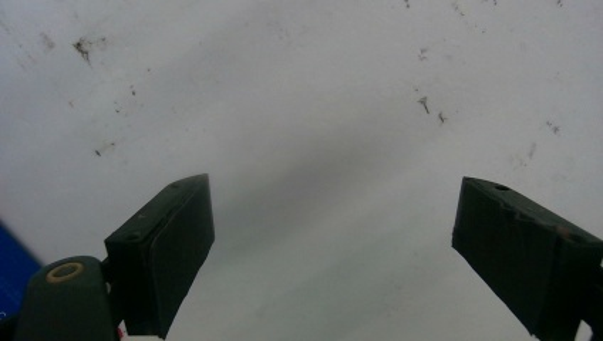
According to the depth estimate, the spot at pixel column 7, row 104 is 129 millimetres from the camera.
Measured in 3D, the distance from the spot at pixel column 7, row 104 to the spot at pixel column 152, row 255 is 122 millimetres.
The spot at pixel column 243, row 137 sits 135 millimetres from the camera.
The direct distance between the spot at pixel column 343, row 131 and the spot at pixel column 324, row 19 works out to 46 millimetres.
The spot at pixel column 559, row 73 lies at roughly 132 millimetres from the camera.
